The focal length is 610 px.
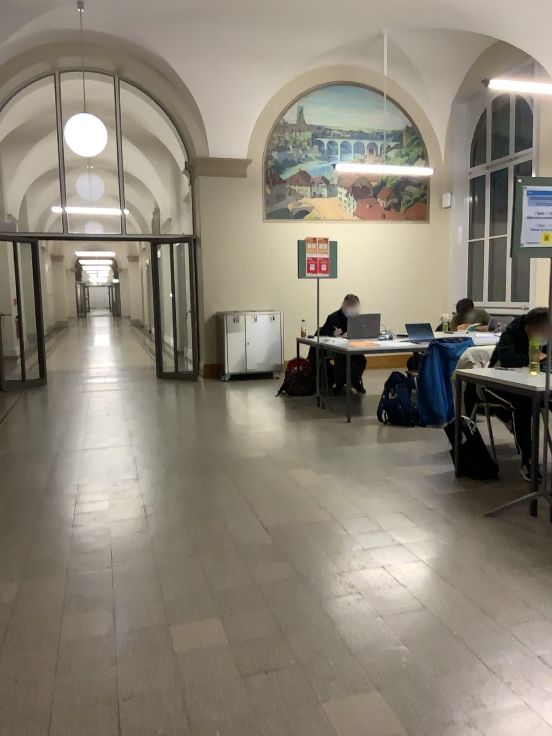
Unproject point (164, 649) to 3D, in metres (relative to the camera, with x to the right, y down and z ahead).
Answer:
(-0.39, 1.03, 2.18)

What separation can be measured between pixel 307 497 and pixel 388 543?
789 millimetres

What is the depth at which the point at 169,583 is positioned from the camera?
2.66 meters

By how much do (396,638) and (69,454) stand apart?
130 inches

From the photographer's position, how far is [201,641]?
2.23m

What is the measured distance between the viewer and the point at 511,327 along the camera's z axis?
165 inches

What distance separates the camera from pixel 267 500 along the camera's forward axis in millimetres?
3701

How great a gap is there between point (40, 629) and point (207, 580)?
692 millimetres

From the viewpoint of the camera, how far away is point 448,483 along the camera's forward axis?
155 inches

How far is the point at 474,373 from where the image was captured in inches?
152

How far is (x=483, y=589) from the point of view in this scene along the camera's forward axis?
8.43 ft

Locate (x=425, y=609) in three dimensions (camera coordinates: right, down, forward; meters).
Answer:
(0.59, 0.98, 2.41)

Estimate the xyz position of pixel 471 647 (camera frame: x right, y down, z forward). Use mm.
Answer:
(691, 1009, 2156)

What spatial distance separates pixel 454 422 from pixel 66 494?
2601 millimetres

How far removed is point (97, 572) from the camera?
2.79 metres

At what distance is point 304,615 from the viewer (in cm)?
238

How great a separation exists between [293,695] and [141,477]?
8.14 feet
